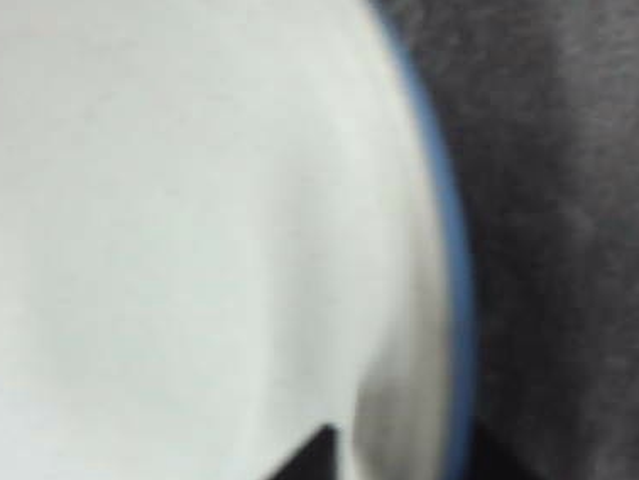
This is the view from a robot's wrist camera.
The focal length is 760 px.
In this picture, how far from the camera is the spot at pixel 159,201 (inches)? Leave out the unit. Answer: 6
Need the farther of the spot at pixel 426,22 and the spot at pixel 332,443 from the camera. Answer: spot at pixel 426,22
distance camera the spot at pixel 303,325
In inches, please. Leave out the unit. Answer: 5
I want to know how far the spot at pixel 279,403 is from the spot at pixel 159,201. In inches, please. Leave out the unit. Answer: 2
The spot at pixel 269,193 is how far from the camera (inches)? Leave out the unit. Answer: 6
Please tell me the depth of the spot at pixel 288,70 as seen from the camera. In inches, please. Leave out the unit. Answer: 5
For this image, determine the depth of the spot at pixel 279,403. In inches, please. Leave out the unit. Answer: 5
